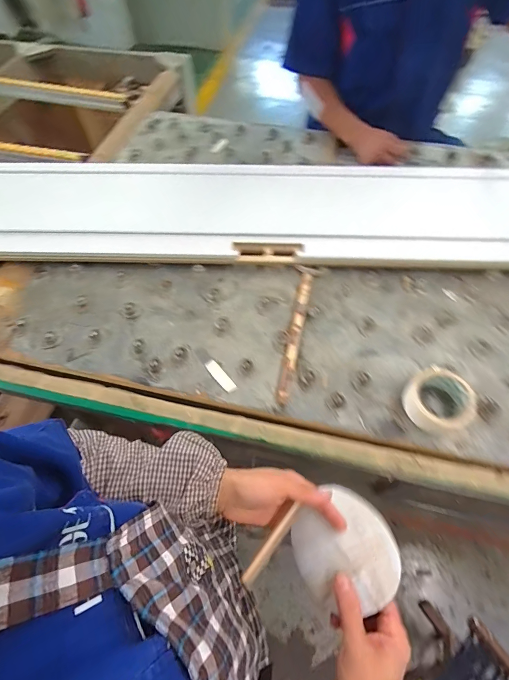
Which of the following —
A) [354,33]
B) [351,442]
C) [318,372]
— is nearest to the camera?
[351,442]

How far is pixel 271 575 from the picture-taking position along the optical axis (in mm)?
1143

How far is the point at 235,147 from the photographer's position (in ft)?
3.039

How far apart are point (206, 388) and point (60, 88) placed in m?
1.368

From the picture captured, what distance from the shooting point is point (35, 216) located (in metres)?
0.965

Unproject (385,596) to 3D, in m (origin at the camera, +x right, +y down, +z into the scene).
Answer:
(0.126, 0.246, 0.325)

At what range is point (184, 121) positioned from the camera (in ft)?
3.277

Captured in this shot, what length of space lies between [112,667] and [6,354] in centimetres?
59.2

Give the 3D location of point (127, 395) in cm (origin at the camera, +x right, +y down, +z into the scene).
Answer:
(-22.1, 9.7, 58.8)

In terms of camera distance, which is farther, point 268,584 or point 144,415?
point 268,584

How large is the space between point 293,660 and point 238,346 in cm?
108.8

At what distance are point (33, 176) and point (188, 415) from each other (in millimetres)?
758

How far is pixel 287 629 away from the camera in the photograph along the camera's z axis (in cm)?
109.9

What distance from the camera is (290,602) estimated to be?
3.678 feet

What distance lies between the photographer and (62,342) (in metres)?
0.628

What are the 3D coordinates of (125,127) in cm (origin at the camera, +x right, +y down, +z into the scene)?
(-41.0, -67.5, 107.8)

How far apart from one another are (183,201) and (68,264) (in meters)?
0.349

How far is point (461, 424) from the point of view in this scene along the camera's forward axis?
51.0cm

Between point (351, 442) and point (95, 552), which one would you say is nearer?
point (95, 552)

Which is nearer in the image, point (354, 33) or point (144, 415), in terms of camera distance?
point (144, 415)

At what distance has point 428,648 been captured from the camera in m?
1.080

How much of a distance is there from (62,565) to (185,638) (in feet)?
0.306

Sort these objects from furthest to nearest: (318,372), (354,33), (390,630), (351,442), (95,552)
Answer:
(354,33)
(318,372)
(351,442)
(390,630)
(95,552)
